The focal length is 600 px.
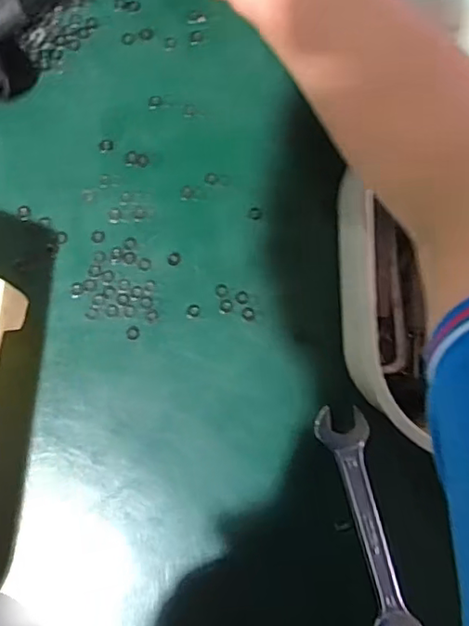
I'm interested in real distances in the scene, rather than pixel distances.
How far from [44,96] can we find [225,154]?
142 millimetres

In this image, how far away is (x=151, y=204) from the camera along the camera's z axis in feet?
1.441

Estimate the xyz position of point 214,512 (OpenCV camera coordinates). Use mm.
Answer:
(-14, 139, 428)

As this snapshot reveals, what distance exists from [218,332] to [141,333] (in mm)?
56

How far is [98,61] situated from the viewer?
43.9 centimetres

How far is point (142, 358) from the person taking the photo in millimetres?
434

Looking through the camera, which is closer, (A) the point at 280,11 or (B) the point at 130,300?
(A) the point at 280,11

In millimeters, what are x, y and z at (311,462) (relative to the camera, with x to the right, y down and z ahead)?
(55, 108, 445)

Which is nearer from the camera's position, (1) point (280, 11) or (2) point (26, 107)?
(1) point (280, 11)

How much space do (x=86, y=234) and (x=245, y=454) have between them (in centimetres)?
19.6

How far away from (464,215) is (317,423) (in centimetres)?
21.3

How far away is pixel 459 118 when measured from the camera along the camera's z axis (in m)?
0.270

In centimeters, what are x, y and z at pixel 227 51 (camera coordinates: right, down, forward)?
(-0.6, -20.1, 45.1)

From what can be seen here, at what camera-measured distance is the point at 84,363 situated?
42.7cm

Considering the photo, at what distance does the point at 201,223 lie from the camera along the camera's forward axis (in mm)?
446

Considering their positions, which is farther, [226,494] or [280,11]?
[226,494]

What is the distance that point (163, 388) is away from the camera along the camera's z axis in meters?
0.434

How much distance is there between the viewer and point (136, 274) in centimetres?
43.6

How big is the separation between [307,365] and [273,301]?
54mm

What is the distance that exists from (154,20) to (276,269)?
0.212m

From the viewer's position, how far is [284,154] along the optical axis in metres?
0.448
